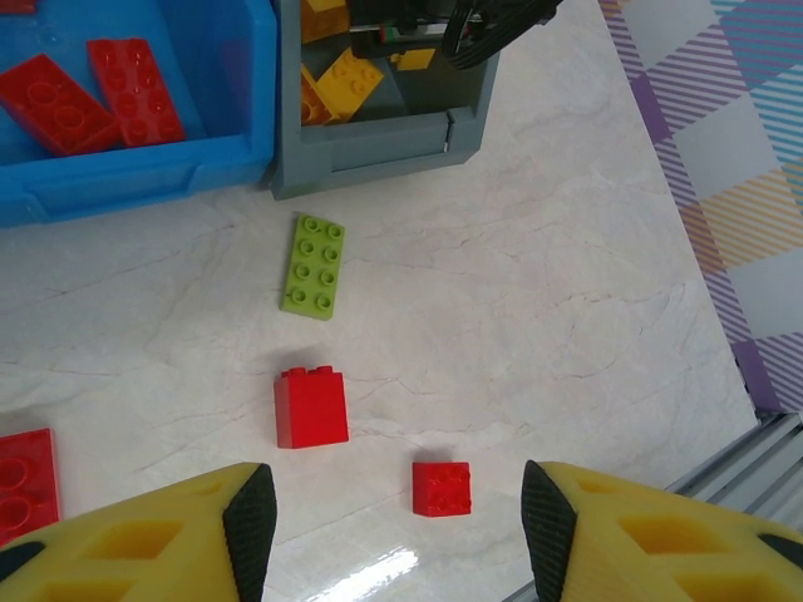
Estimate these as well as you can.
Estimate how much forward motion is left before the fingertips draw even with the green brick at (314, 265).
A) 143 mm
B) 221 mm
B
How deep is the small red brick at (442, 488) relative to the fingertips, in the gripper's pointing direction?
A) 100 mm
B) 155 mm
B
Determine if the red plate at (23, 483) is positioned left of the end effector.
A) Yes
B) No
A
If the hand keeps moving straight where it points, how far until the fingertips are level with the red plate?
A) 87 mm
B) 57 mm
A
Work out how far left or right the green brick at (314, 265) is from the claw.
A) right 50 mm
B) left 50 mm
B
How far left or right of the fingertips is the small red brick at (442, 488)?
A) right 29 mm
B) left 29 mm
A
